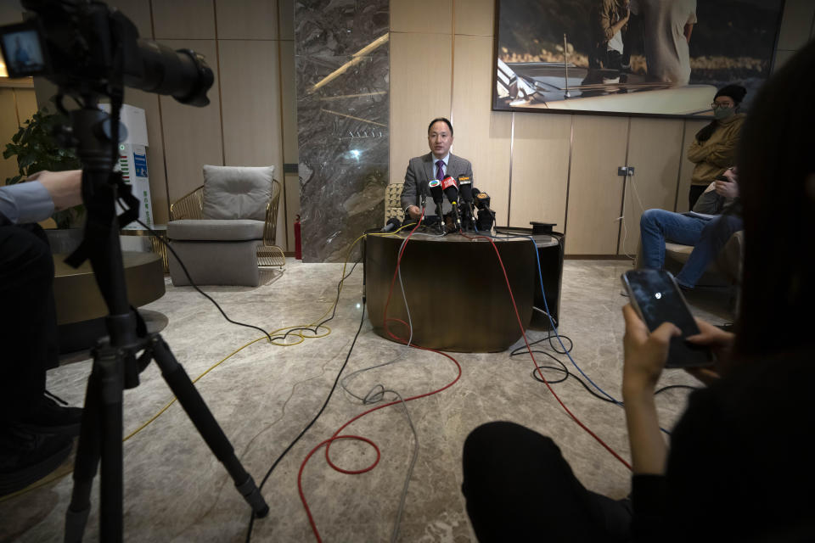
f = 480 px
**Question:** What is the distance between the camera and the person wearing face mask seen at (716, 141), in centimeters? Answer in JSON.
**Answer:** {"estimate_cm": 319.5}

